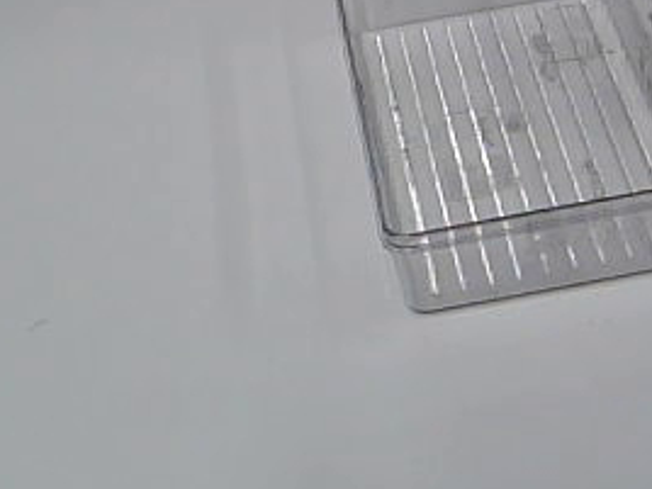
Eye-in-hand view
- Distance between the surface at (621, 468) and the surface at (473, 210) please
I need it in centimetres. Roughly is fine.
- approximately 13cm
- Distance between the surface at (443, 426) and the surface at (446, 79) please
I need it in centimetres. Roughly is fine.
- approximately 19cm
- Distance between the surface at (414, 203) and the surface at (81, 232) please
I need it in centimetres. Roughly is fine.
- approximately 14cm
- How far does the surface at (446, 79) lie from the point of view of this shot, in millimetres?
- approximately 545mm
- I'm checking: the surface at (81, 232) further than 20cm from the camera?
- yes
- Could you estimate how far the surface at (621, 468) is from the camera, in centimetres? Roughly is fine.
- approximately 40cm
